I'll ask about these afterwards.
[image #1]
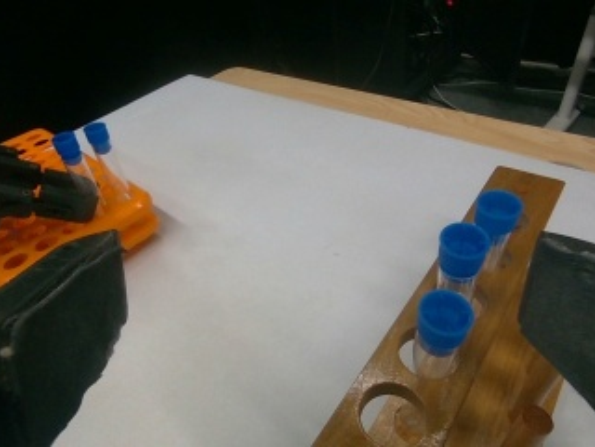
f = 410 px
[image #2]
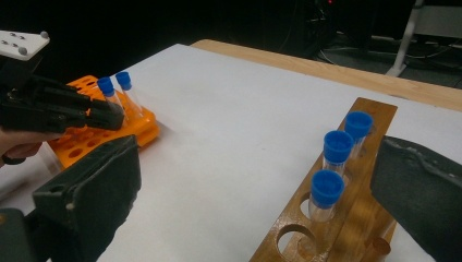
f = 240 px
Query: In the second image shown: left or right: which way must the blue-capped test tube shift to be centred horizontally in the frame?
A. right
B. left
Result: A
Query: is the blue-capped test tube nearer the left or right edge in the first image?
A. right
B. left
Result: B
